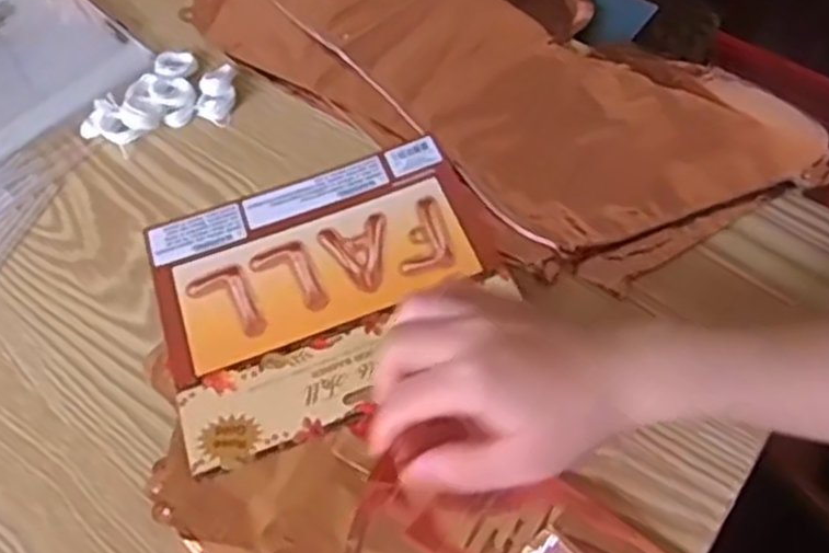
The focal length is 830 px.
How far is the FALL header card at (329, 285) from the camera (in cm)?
47.4
